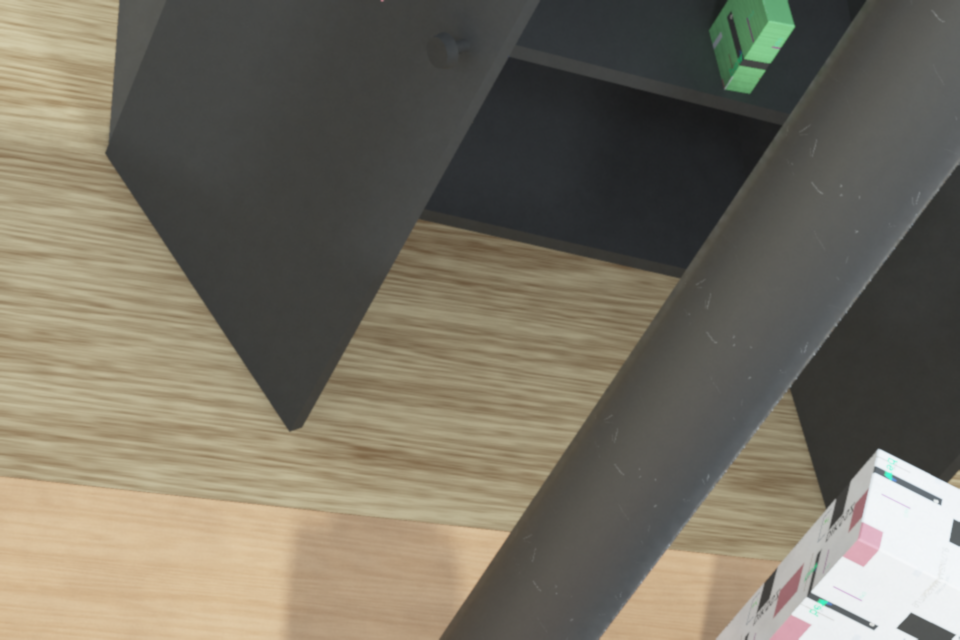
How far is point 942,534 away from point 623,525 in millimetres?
342

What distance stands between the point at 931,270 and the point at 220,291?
0.633m

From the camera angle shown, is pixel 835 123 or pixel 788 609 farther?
pixel 788 609

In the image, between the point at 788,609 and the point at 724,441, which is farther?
the point at 788,609

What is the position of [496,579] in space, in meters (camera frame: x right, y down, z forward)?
(0.007, 0.109, 1.066)

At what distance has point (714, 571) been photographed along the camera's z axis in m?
1.496

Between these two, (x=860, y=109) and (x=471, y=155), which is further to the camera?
(x=471, y=155)

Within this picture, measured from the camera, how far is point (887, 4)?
32.36 inches

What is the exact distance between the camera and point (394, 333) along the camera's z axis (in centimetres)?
233.5

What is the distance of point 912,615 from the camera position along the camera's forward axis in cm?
129.3

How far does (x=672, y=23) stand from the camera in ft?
7.729

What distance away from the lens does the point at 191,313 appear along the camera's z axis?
2.260 m

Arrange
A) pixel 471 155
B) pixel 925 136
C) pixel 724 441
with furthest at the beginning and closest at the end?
pixel 471 155 > pixel 724 441 > pixel 925 136

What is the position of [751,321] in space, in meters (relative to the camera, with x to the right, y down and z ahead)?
(0.097, 0.001, 0.909)

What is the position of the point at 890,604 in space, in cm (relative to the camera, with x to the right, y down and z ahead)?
(20.9, 14.5, 129.1)

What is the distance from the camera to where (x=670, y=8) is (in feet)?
7.770

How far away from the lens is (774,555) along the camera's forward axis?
2343 mm

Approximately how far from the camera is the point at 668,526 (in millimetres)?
1003

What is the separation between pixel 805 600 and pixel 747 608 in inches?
4.27

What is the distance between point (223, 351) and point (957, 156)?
4.764 feet

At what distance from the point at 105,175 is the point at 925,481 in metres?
1.184

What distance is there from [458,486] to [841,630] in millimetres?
960

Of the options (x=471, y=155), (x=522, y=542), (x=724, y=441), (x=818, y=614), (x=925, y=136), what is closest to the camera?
(x=925, y=136)
